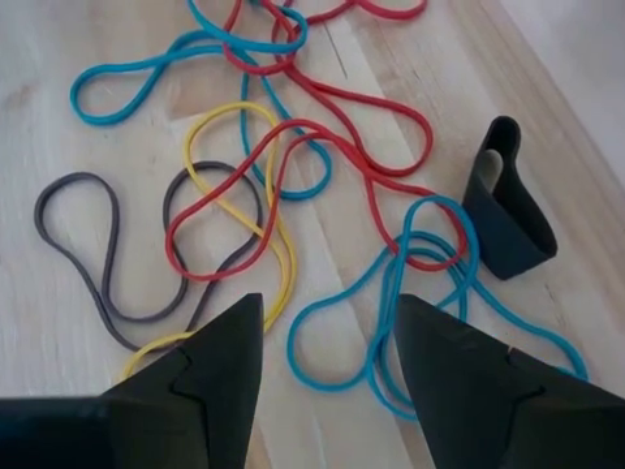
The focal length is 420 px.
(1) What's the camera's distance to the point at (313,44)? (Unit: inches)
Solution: 7 in, roughly.
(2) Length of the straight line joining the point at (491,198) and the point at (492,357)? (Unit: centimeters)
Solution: I get 9 cm.
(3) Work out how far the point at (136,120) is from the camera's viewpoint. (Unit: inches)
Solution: Somewhere near 7 in.
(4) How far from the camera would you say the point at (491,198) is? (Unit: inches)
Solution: 6 in, roughly.
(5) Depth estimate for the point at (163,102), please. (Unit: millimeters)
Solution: 171 mm or so.
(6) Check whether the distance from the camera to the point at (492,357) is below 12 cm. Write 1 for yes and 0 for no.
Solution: 1
